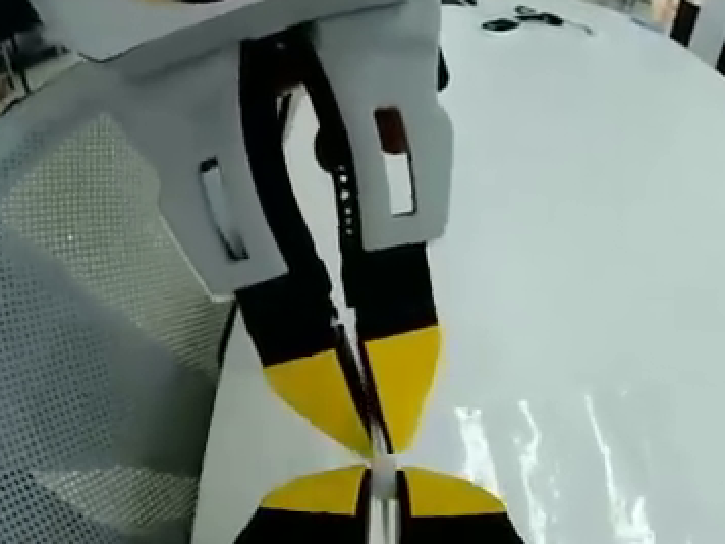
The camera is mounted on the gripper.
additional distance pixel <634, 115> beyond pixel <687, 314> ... 240 millimeters
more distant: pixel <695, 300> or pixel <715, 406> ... pixel <695, 300>
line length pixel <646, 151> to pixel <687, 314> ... 265 millimeters
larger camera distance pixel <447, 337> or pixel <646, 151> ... pixel <646, 151>
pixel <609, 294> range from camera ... 278 millimeters
